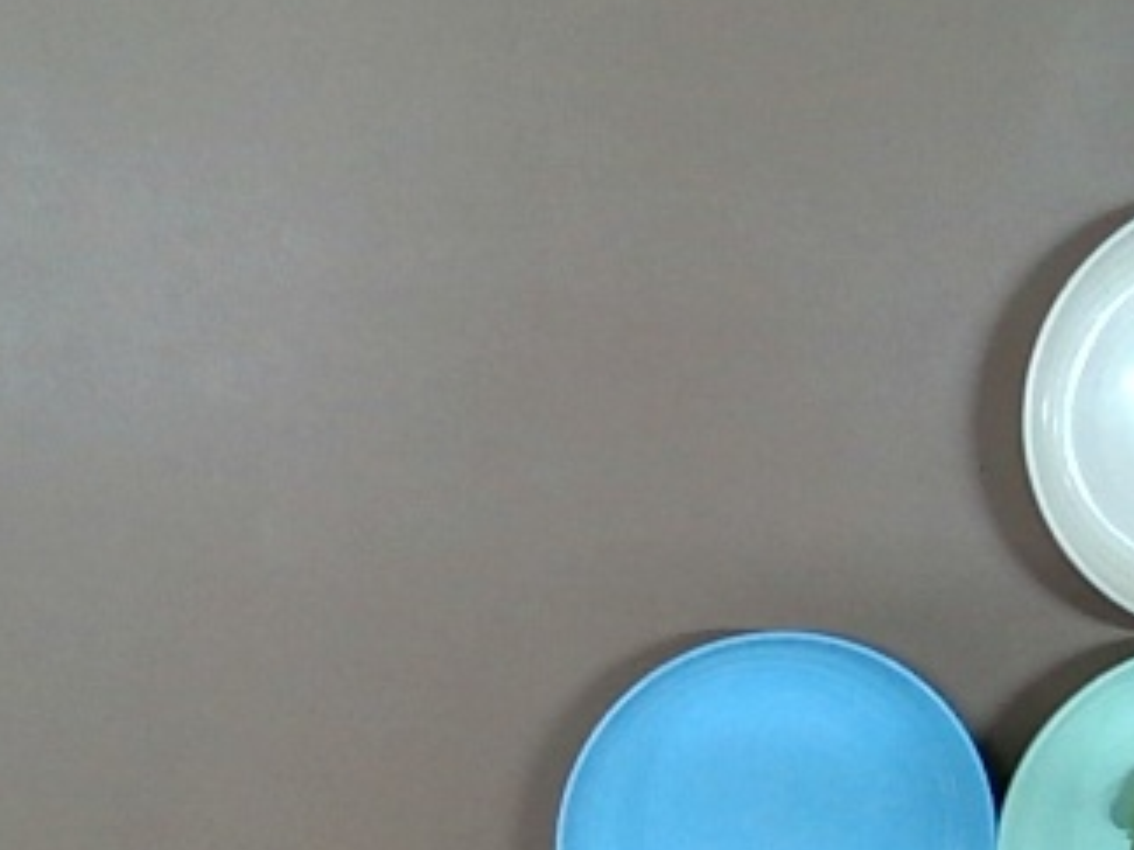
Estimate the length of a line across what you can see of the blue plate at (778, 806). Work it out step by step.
Actual size ≈ 19.6 cm
Edges: (558, 846), (992, 846)
Size in the image = 992 - 558 = 434 px
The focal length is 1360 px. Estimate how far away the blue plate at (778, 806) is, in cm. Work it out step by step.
Depth = focal length × actual size / size in the image = 1360 × 19.6 / 434 = 61.4 cm
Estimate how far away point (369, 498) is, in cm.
61.3
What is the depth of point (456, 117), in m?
0.59
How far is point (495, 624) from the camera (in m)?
0.62
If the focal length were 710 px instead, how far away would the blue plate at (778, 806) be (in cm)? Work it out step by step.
Depth = focal length × actual size / size in the image = 710 × 19.6 / 434 = 32.1 cm
